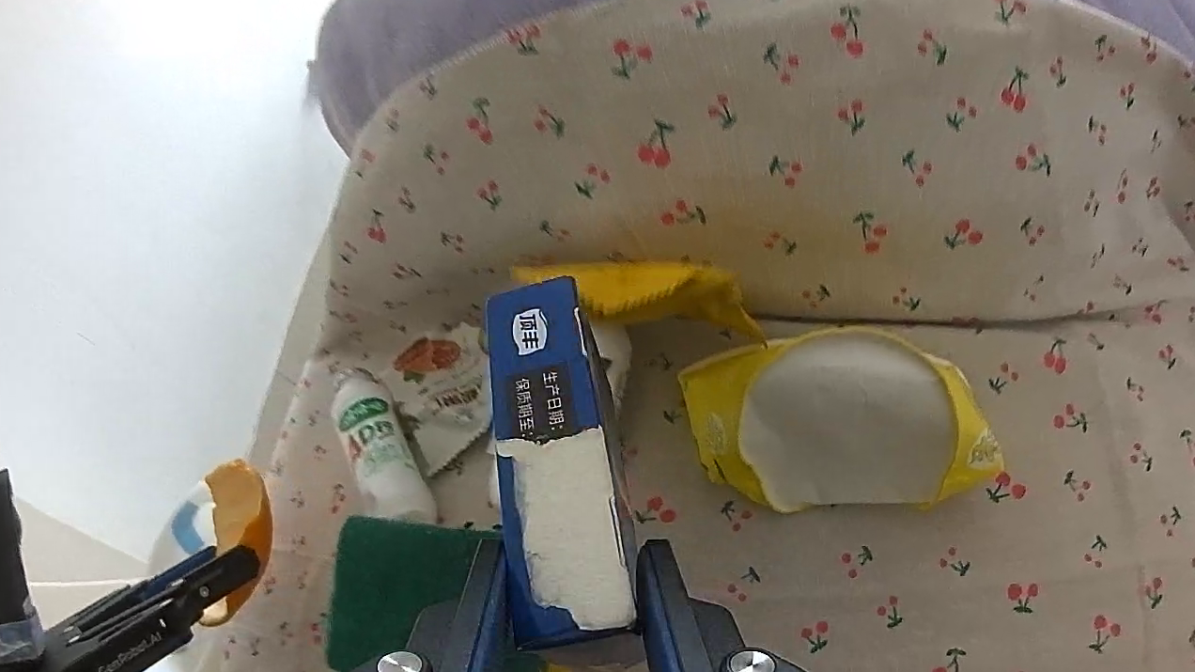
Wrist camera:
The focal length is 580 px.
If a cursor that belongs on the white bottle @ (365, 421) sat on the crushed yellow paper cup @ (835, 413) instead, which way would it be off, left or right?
Right.
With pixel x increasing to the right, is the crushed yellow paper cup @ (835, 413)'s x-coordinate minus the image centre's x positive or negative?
Positive.
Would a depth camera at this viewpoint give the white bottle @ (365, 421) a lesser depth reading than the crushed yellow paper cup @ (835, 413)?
No.
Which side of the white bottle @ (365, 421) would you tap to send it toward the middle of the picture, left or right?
Left.
